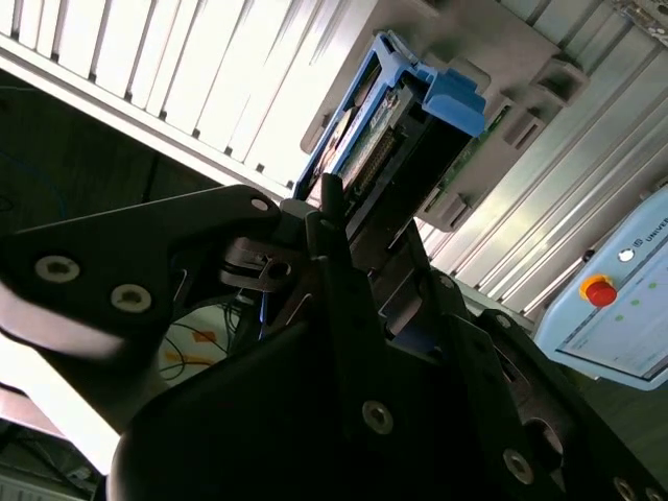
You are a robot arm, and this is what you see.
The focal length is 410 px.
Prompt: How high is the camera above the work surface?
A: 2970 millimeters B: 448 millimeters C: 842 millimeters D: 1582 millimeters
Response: B

